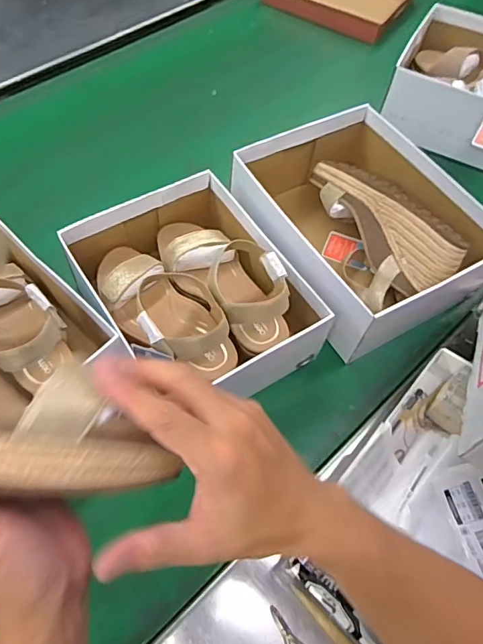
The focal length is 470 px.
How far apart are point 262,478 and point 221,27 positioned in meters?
1.059

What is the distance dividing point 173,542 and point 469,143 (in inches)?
30.70

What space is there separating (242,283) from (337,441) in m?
0.225

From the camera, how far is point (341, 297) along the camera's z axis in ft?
1.823

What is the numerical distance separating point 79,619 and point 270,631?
10.47 inches

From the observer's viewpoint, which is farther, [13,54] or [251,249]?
[13,54]

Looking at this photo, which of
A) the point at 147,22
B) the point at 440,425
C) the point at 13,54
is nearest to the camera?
the point at 440,425

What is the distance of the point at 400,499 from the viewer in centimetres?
49.4

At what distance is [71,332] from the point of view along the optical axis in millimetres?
595

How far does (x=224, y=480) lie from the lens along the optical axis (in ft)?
0.772

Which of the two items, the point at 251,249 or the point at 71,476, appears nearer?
the point at 71,476

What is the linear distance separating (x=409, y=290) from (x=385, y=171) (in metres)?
0.228

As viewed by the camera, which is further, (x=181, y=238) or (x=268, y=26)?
(x=268, y=26)

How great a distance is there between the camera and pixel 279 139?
0.669m

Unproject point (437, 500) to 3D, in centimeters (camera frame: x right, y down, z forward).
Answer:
(20.3, 18.6, 48.8)

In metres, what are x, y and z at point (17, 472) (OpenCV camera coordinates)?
(-0.105, 0.070, 0.212)

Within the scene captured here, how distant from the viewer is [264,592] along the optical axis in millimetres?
455

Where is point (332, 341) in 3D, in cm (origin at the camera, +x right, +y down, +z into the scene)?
(11.5, 2.6, 61.0)

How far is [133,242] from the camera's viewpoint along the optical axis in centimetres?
62.2

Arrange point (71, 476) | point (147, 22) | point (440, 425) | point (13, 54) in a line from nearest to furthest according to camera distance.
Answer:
point (71, 476) < point (440, 425) < point (13, 54) < point (147, 22)

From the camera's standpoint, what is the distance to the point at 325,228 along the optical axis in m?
0.722

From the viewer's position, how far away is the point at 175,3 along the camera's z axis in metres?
1.045

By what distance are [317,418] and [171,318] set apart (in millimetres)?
216
